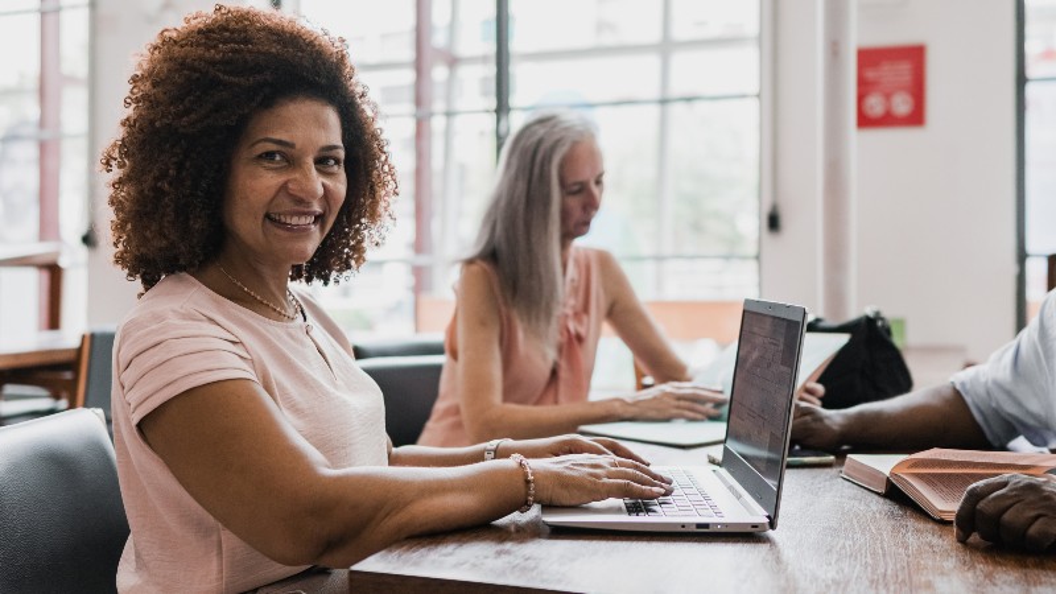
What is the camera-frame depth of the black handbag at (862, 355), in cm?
221.1
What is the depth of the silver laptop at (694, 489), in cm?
119.5
